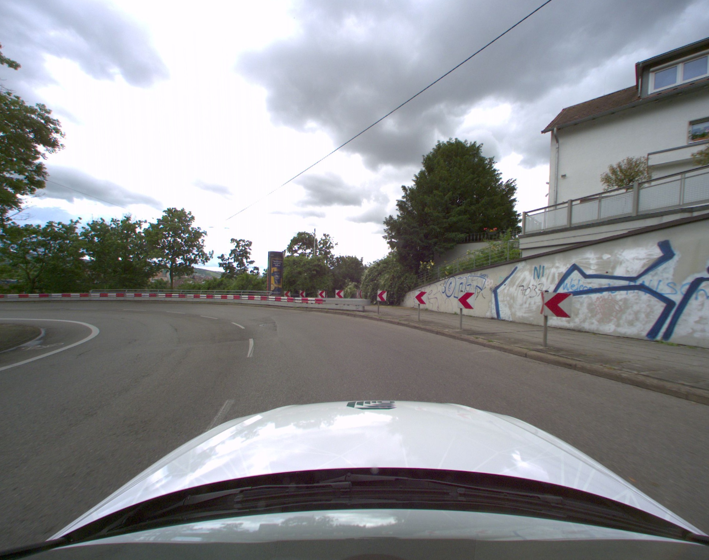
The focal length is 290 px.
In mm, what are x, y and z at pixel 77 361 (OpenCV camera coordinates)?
(-7117, 2074, 7819)

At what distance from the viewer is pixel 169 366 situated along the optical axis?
22.2 ft

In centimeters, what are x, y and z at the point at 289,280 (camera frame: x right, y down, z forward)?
(-723, 4, 3311)

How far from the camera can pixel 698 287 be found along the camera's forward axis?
6303 mm

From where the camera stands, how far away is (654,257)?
23.7 ft

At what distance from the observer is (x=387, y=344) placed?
7.94 metres

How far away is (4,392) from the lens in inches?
210

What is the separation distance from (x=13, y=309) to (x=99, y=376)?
3319 cm

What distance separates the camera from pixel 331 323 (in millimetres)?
12968

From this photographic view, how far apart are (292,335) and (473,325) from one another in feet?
20.9

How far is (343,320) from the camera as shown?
1358cm

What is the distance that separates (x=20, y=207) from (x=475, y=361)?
54.7 feet

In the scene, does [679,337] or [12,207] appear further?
[12,207]

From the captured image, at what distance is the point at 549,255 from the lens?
399 inches

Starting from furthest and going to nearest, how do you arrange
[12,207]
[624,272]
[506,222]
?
1. [506,222]
2. [12,207]
3. [624,272]

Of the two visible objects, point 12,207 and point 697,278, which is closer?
point 697,278

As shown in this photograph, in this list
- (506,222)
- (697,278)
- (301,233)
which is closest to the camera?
(697,278)

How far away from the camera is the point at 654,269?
23.5 feet

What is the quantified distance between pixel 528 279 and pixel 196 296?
98.5 feet

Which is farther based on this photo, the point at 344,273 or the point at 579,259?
the point at 344,273

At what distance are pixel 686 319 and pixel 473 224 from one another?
13.9m

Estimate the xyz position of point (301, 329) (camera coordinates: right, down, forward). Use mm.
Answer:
(-2046, 1929, 11457)

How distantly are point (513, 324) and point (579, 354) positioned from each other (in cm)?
507
